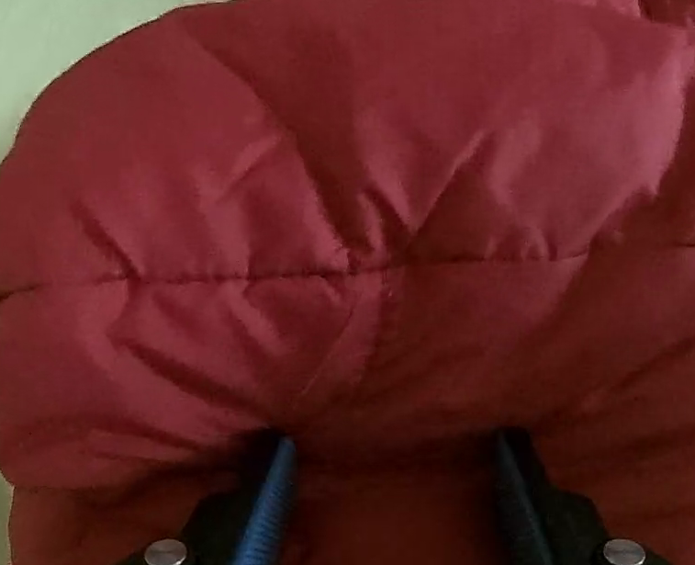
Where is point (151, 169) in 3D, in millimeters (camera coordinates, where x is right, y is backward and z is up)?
(-40, -111, 23)

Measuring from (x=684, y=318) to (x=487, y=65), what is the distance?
7.3cm

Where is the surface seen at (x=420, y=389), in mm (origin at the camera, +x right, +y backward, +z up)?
(15, -117, -22)

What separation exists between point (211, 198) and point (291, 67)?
0.04 metres

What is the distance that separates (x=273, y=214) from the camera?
0.12 m

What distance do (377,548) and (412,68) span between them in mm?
103

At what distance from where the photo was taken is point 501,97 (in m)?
0.12

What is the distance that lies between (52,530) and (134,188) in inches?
2.90

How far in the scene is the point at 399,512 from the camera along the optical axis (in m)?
0.12

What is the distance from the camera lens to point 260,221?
115 millimetres

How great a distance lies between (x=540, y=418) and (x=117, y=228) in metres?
0.10

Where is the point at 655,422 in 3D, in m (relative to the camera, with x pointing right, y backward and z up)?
(0.069, -0.115, -0.032)

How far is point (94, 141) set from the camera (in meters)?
0.11

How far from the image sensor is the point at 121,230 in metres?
0.11

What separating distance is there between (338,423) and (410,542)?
0.098 ft

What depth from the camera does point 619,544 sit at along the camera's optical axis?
75 mm

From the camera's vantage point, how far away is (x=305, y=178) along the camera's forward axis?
4.63 inches

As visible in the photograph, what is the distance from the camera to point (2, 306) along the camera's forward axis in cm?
10.3
